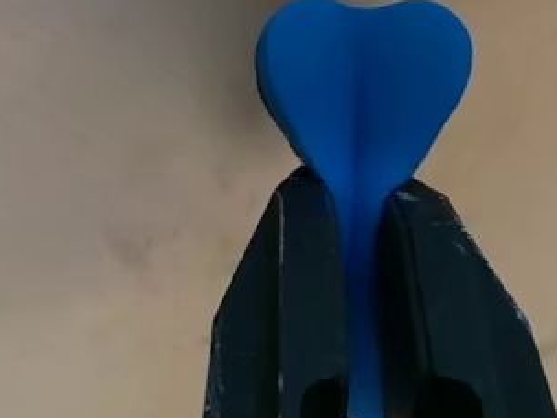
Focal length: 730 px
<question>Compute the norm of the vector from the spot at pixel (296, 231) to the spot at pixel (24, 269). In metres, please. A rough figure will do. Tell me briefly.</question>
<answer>0.09 meters</answer>
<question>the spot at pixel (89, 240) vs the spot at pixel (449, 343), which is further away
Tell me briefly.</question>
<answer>The more distant is the spot at pixel (89, 240).</answer>
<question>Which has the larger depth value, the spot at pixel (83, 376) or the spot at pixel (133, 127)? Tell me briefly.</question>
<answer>My answer is the spot at pixel (83, 376).</answer>
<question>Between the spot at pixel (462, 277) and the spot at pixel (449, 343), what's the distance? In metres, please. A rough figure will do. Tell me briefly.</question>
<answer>Close to 0.01 meters.</answer>
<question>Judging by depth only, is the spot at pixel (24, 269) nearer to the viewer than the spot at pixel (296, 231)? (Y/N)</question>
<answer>N.</answer>
